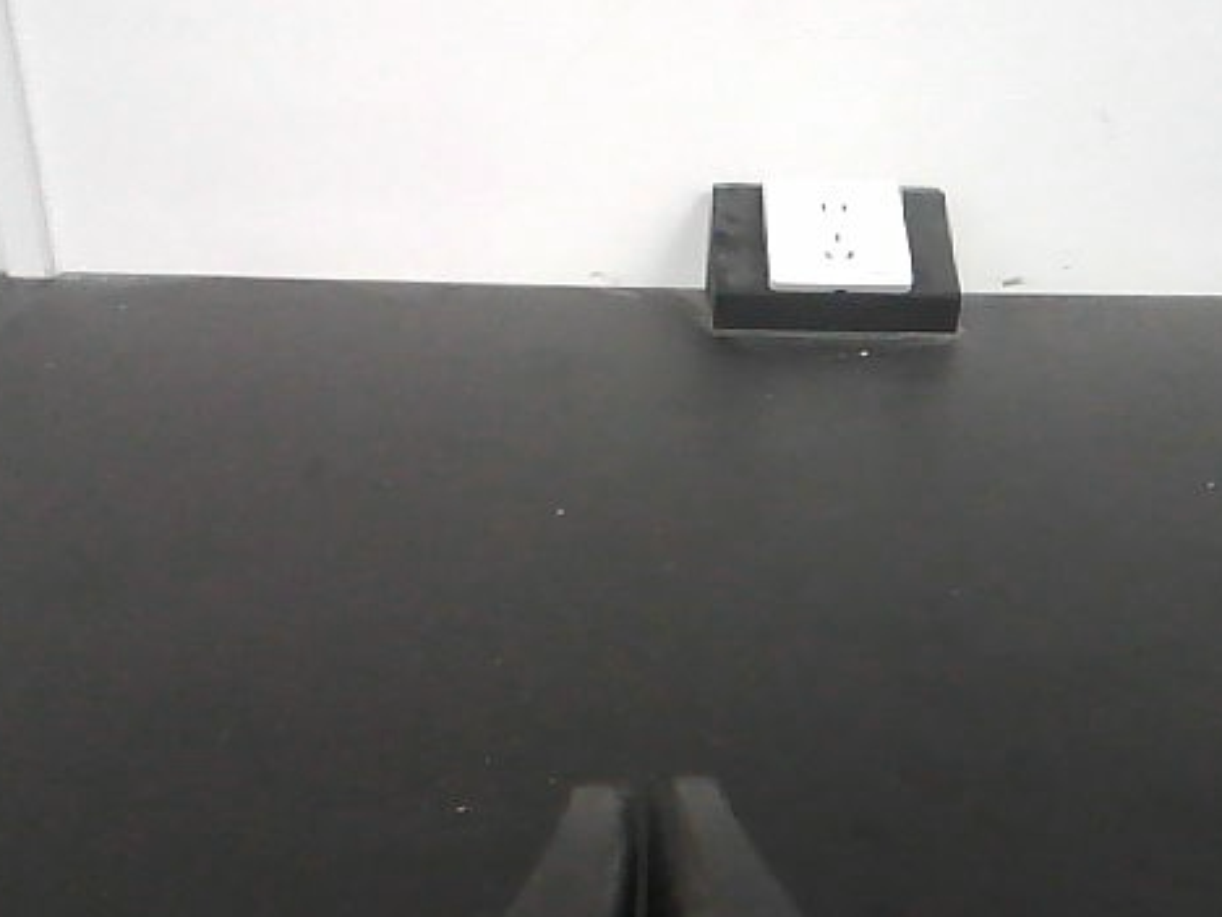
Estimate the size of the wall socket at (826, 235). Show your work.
True size ~ 8.6 cm
Opposite edges: (766, 235), (907, 235)
Size in the image = 907 - 766 = 141 px
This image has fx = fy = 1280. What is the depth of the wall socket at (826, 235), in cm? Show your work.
Distance = focal length * true size / size in the image = 1280 * 8.6 / 141 = 78.1 cm
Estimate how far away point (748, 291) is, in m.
0.759
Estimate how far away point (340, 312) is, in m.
0.772
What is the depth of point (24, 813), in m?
0.356
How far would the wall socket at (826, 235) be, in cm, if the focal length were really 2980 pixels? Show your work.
Distance = focal length * true size / size in the image = 2980 * 8.6 / 141 = 181.8 cm
